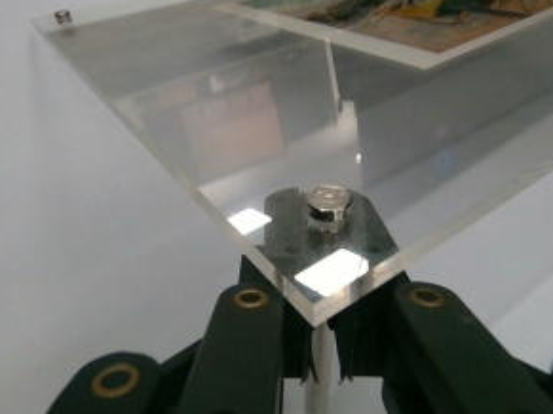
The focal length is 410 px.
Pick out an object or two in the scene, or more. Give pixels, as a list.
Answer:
- thin metal post (322, 380)
- round silver cap (329, 206)
- clear sheet (181, 103)

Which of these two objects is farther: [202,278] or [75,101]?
[75,101]

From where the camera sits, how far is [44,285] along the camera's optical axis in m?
0.134

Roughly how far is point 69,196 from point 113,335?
6.1cm

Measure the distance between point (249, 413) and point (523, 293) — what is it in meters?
0.133

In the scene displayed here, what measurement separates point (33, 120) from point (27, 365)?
0.112 meters

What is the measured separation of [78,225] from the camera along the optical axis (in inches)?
5.92

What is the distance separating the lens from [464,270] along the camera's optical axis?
0.494 feet

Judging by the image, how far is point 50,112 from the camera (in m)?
0.186

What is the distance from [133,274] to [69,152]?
0.223ft

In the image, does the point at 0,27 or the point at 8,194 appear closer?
the point at 8,194

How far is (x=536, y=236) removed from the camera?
16.3 cm

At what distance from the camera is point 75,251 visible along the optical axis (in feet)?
0.470

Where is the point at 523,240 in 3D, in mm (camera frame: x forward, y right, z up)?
(161, 96, -13)

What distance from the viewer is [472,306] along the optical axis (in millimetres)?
142

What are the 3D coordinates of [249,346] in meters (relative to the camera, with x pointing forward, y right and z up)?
(0.062, -0.004, -0.021)

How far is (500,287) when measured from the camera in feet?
0.483
